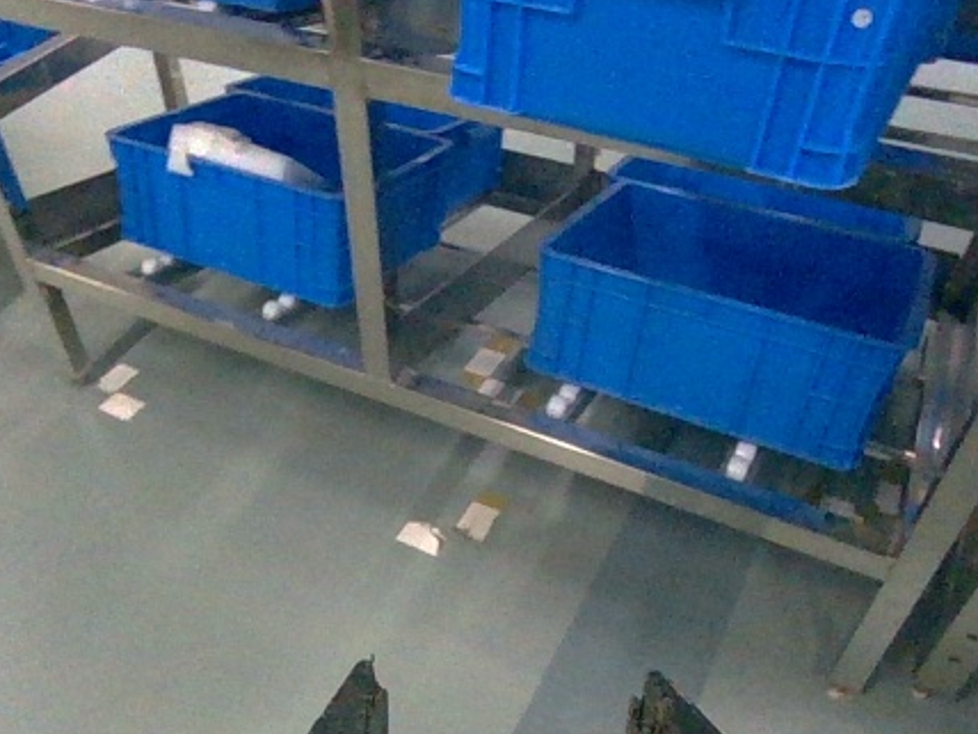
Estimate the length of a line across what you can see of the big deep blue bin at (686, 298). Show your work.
Actual size ≈ 41.4 cm
Endpoints: (542, 253), (900, 365)
Apparent size = √((900 - 542)² + (365 - 253)²) = 375 px
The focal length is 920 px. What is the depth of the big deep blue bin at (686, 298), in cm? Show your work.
Distance = focal length × actual size / apparent size = 920 × 41.4 / 375 = 101.6 cm
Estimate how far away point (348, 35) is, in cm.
86.8
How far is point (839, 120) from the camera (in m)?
0.61
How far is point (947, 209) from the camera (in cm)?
71.2
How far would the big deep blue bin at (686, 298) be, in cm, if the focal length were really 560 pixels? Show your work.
Distance = focal length × actual size / apparent size = 560 × 41.4 / 375 = 61.8 cm
